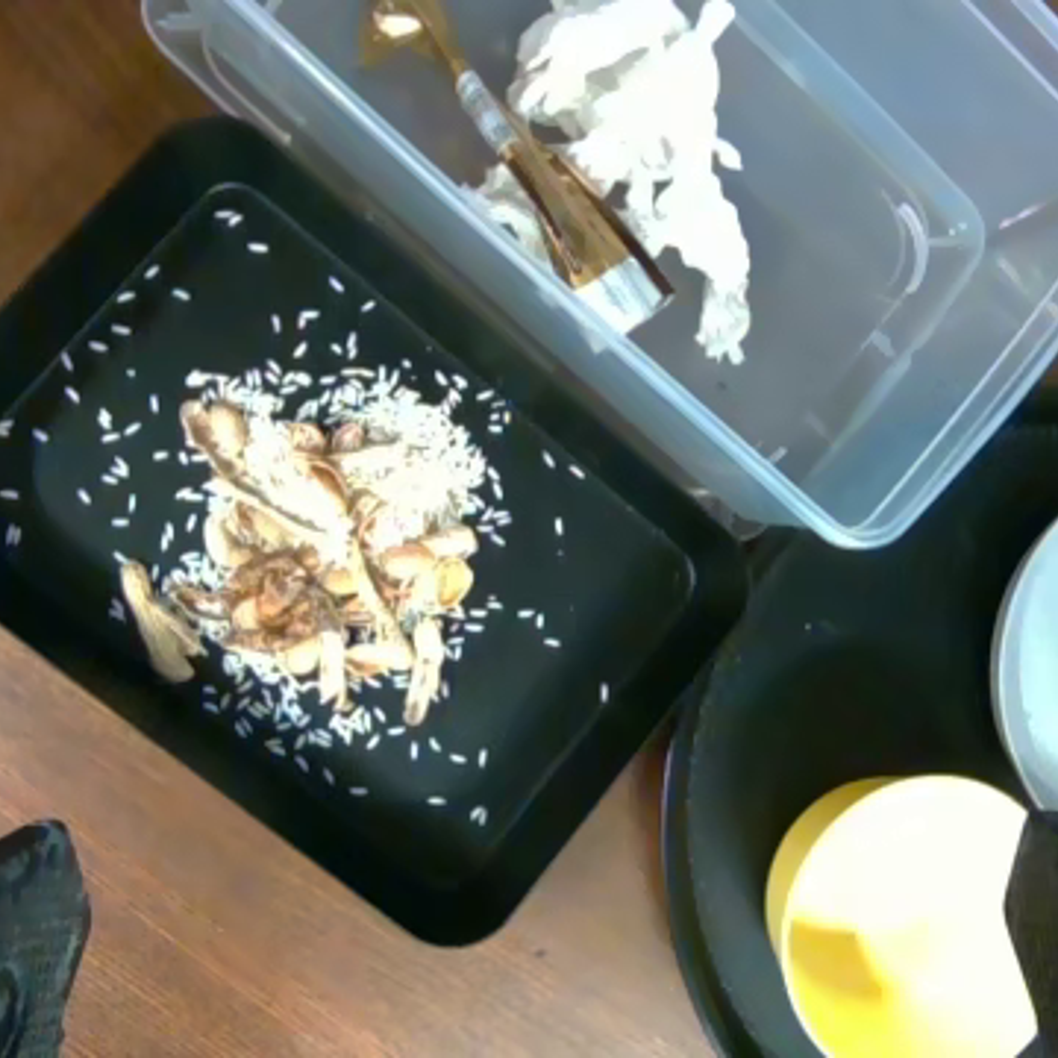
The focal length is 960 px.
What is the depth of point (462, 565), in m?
0.378
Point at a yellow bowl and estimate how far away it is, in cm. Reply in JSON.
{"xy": [889, 877], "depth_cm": 40.4}
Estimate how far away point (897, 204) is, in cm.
41.4
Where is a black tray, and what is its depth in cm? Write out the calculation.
Position in the image: (216, 245)
Edge pixels: (19, 293), (620, 764)
Apparent size = √((620 − 19)² + (764 − 293)²) = 764 px
Physical size ≈ 27.9 cm
Distance from the camera = focal length × physical size ÷ apparent size = 960 × 27.9 ÷ 764 = 35.1 cm
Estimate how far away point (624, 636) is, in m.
0.392
